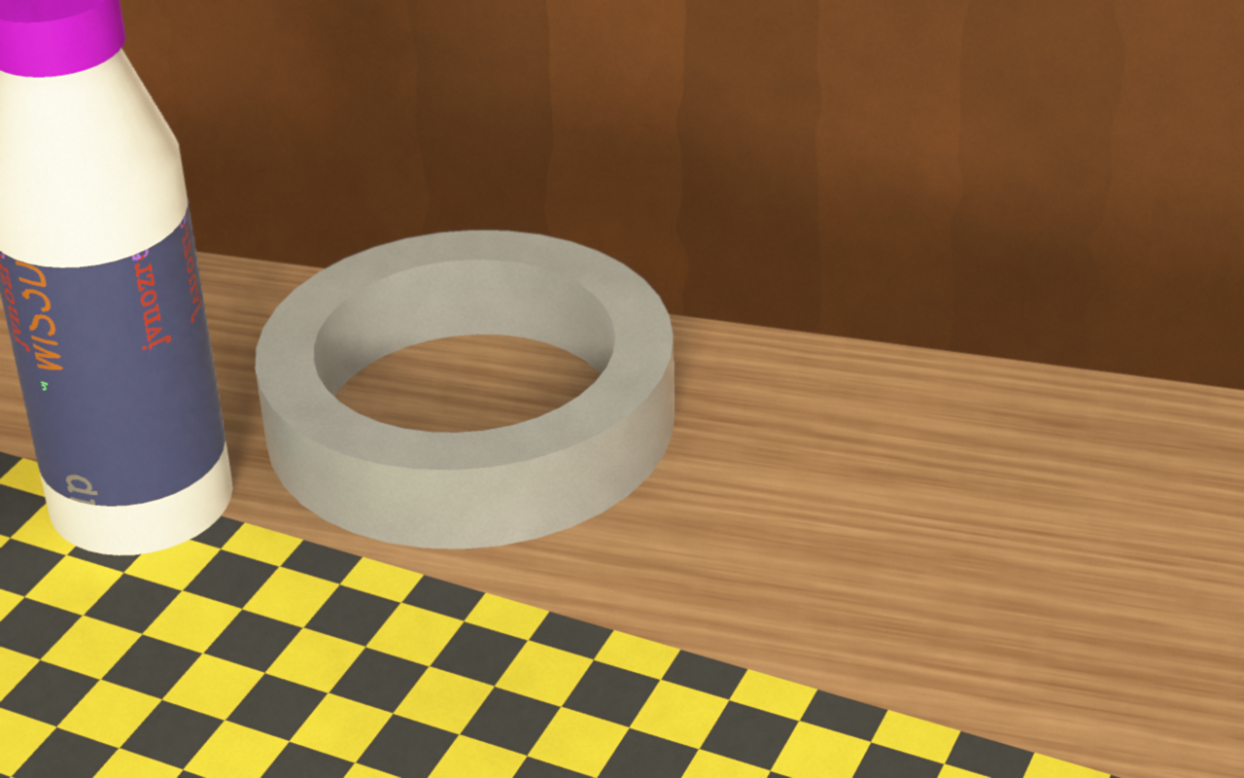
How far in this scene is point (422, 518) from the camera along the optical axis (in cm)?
57.1

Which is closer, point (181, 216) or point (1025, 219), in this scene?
point (181, 216)

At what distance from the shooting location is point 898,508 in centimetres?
58.3

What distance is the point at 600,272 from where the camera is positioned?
2.058 ft

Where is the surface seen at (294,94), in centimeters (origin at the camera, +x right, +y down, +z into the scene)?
(-12.8, -11.5, 93.7)

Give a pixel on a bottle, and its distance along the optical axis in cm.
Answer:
[103, 287], 53.2 cm

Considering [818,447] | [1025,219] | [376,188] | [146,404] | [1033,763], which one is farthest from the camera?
[376,188]

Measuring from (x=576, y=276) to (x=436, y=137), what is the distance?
31.7 cm

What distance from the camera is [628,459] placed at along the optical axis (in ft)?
1.92

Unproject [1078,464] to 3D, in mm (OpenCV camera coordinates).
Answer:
(113, 19, 595)

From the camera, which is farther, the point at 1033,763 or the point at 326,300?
the point at 326,300

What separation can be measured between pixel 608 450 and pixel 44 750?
148mm

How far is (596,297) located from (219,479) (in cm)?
10.8

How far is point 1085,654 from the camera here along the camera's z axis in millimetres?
539

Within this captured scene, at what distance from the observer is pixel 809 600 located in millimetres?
556

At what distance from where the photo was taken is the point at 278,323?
2.010 feet

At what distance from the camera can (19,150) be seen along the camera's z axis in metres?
0.52

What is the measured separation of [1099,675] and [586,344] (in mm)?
170
